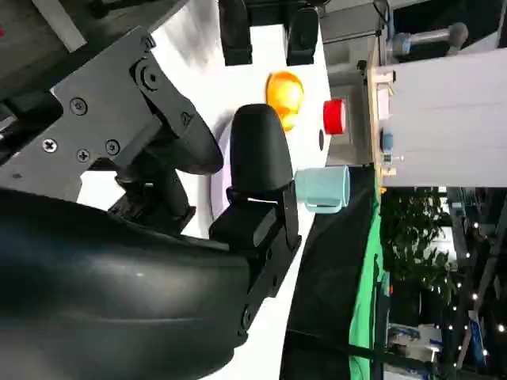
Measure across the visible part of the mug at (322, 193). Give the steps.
Actual size ≈ 8.8 cm
Endpoints: (321, 167), (324, 212)
Apparent size = sqrt((324 - 321)^2 + (212 - 167)^2) = 45 px
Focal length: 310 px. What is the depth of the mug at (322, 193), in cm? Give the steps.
Distance from the camera = focal length * actual size / apparent size = 310 * 8.8 / 45 = 60.6 cm
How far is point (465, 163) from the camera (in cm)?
215.0
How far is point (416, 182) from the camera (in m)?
2.364
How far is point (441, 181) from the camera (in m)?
2.307
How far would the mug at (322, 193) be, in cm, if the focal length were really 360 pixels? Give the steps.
Distance from the camera = focal length * actual size / apparent size = 360 * 8.8 / 45 = 70.4 cm
